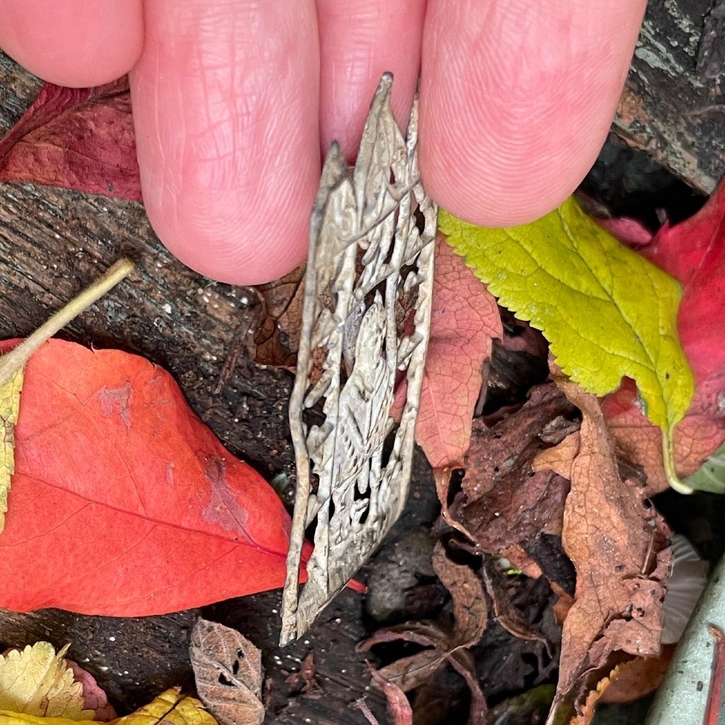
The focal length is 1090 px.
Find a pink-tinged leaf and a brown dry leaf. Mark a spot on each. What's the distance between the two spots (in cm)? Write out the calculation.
Pink-tinged leaf: at (454, 357), depth ≈ 10.7 cm
Brown dry leaf: at (507, 471), depth ≈ 11.0 cm
Difference across the image ≈ 1.3 cm
Depth difference = 11.0 - 10.7 = 0.3 cm
Straight-line distance = sqrt(difference across the image^2 + depth difference^2) = sqrt(1.3^2 + 0.3^2) = 1.3 cm
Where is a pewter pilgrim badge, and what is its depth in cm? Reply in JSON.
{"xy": [358, 356], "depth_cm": 9.8}
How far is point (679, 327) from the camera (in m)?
0.109
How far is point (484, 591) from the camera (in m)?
0.117
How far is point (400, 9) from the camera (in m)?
0.096
